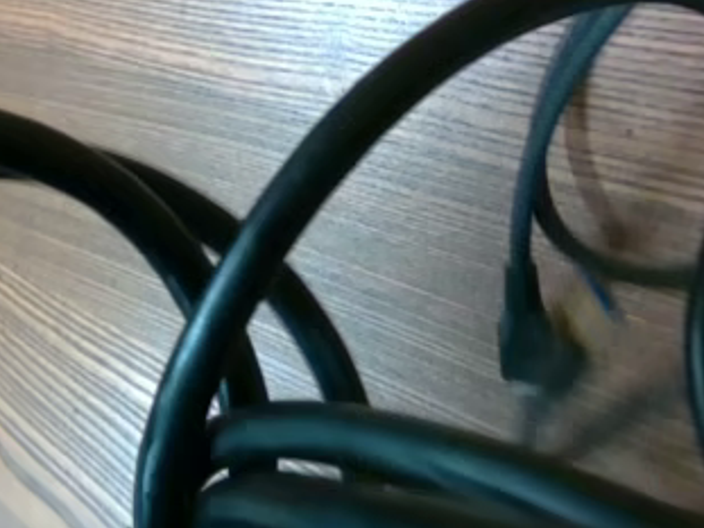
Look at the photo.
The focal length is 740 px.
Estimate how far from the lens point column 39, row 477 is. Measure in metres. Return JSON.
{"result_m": 0.384}

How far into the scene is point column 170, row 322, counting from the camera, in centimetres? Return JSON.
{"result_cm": 31.7}

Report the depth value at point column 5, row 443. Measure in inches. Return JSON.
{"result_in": 15.7}

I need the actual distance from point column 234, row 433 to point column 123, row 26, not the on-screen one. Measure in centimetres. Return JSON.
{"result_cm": 27.8}

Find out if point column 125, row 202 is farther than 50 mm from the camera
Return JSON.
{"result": true}

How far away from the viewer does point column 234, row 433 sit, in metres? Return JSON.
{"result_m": 0.078}

